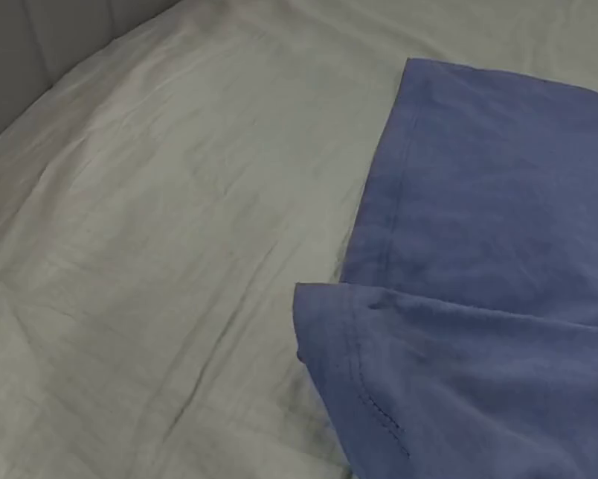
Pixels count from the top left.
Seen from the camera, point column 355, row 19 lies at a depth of 44 centimetres.
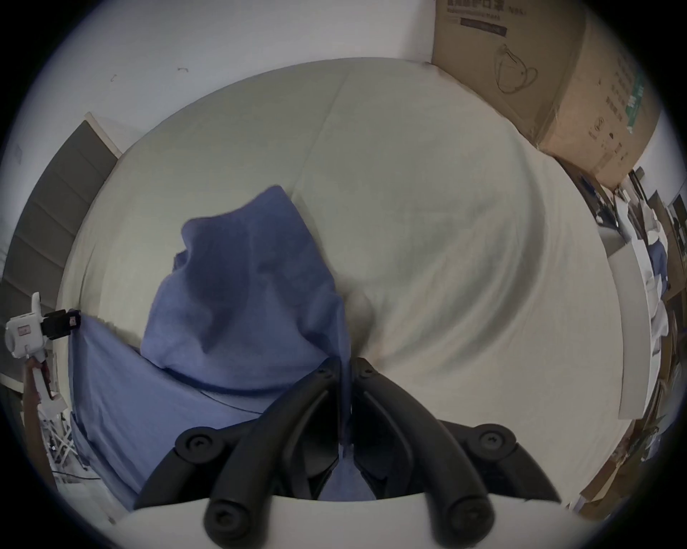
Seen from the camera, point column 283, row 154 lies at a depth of 20 centimetres.
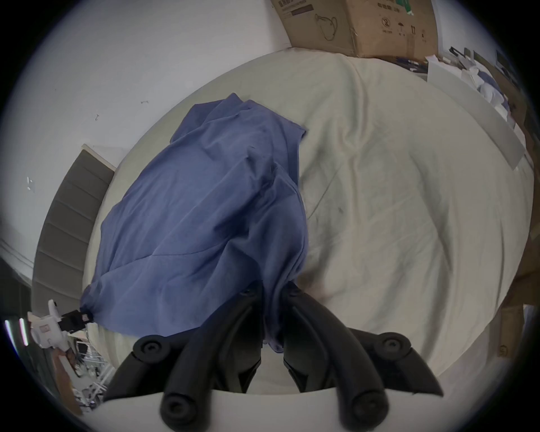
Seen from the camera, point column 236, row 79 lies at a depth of 42 centimetres.
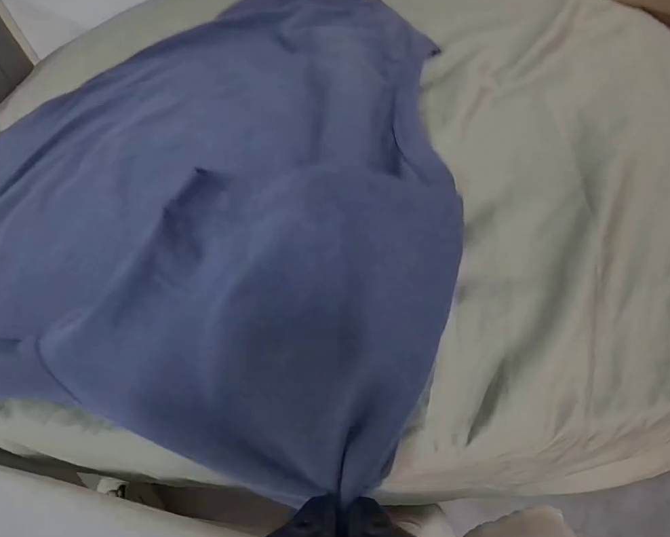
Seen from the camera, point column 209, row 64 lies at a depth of 35 centimetres.
